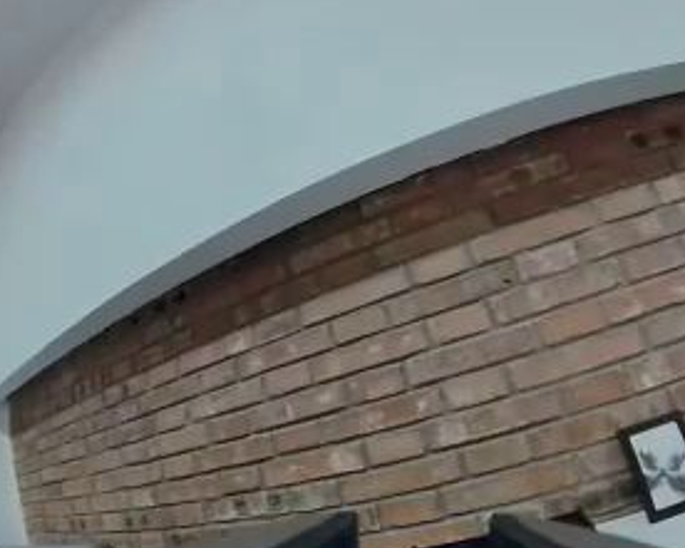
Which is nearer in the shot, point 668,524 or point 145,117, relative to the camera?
point 668,524

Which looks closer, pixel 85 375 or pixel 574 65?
pixel 574 65

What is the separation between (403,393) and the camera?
62.6 cm

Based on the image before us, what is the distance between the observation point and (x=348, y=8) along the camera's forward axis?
0.79m

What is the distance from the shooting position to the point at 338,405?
26.57 inches

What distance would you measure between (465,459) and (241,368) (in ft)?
1.65

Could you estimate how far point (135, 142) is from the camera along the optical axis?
0.99m

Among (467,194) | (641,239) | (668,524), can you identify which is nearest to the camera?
(668,524)

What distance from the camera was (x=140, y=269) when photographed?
823 millimetres

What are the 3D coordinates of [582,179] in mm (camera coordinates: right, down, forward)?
(422, -187, 590)

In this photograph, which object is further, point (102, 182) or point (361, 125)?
point (102, 182)

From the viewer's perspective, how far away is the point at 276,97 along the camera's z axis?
2.553 feet

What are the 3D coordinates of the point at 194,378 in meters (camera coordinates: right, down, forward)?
(-0.355, 0.235, 0.858)

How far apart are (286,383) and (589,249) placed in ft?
2.05

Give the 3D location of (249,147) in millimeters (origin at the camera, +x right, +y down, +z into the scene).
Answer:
(-191, -256, 766)

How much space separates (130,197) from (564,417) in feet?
3.51

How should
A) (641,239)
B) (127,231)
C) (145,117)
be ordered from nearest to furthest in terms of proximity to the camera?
1. (641,239)
2. (127,231)
3. (145,117)

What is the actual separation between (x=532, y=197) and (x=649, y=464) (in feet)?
1.63

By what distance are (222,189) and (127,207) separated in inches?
13.04

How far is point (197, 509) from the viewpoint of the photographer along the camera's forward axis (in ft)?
2.50

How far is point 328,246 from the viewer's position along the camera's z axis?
78.4 centimetres

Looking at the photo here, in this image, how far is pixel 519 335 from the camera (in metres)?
0.56

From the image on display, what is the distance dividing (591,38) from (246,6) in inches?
34.89
